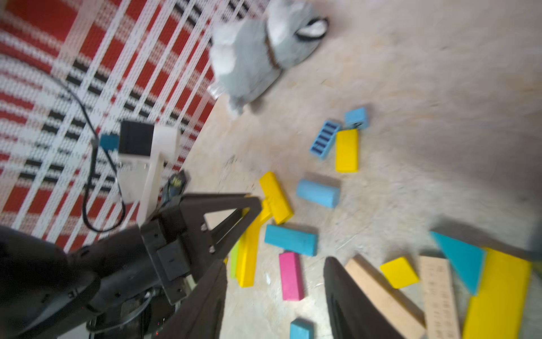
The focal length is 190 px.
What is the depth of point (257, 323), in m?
0.31
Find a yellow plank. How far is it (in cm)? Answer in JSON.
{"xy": [347, 137], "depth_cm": 29.3}
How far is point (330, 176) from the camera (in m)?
0.31
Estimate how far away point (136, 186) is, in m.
0.17
